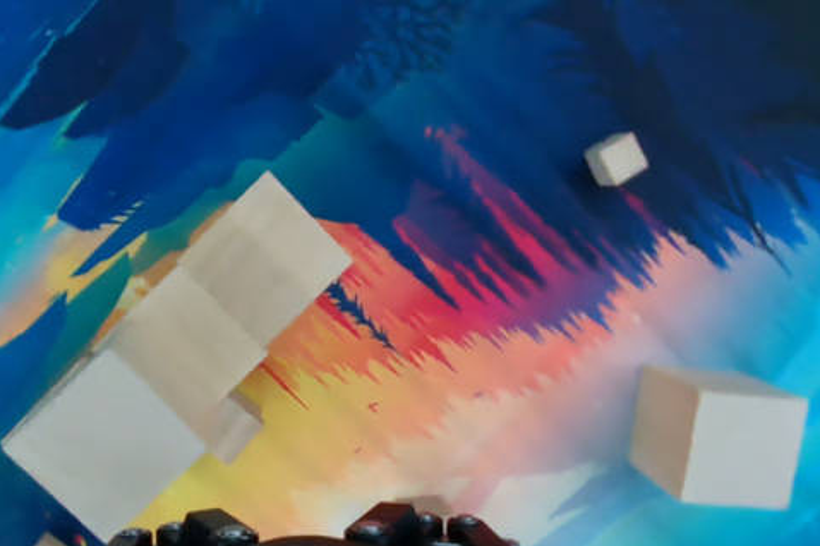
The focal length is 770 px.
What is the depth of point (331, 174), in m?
0.414
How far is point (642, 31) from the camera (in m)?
0.411
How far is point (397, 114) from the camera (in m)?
0.409
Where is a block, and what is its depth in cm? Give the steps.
Location: (717, 431)
Endpoints: (707, 504), (727, 373)
Size in pixels = sqrt((727 - 707)**2 + (504 - 373)**2) = 133 px
True size ~ 7.3 cm
Distance = focal length * true size / size in pixels = 770 * 7.3 / 133 = 42.3 cm
